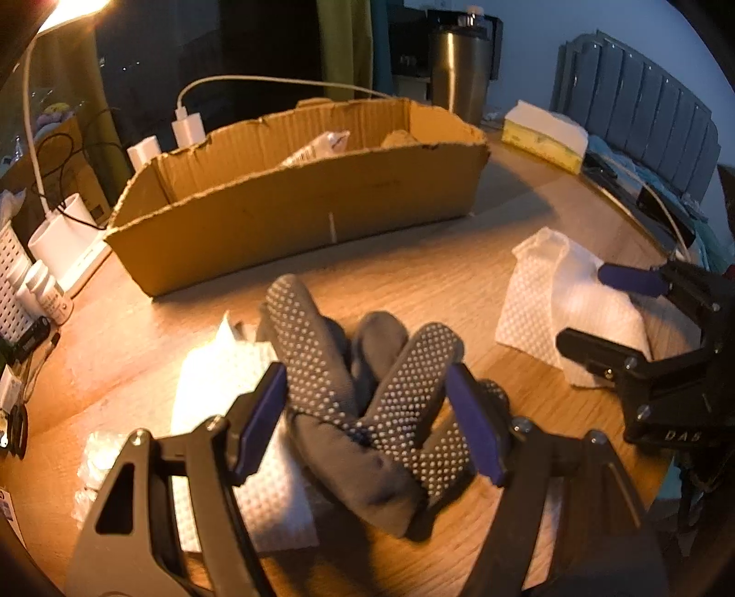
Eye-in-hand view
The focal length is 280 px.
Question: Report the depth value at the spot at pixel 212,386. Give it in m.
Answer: 0.113

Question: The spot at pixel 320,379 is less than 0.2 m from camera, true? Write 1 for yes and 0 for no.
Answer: 1

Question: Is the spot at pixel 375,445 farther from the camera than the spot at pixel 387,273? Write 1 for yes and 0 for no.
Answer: 0

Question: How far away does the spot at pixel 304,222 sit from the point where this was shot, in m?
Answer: 0.164

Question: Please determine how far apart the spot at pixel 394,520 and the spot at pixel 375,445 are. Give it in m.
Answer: 0.033

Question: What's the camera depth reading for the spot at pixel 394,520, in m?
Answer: 0.079

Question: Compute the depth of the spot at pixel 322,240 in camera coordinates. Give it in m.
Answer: 0.183

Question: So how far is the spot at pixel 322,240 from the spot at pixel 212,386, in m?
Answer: 0.115

